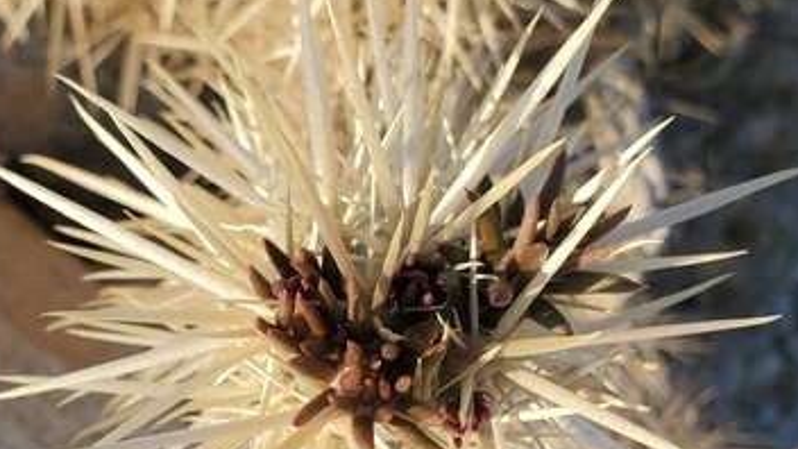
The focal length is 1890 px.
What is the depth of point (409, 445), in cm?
17.4
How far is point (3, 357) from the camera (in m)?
0.241
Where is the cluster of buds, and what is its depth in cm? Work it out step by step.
Location: (366, 345)
Edges: (252, 268), (477, 427)
Span in the image = sqrt((477 - 252)^2 + (427 - 268)^2) = 276 px
Actual span: about 2.5 cm
Distance = focal length * actual span / span in the image = 1890 * 2.5 / 276 = 17.1 cm
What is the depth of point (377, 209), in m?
0.179
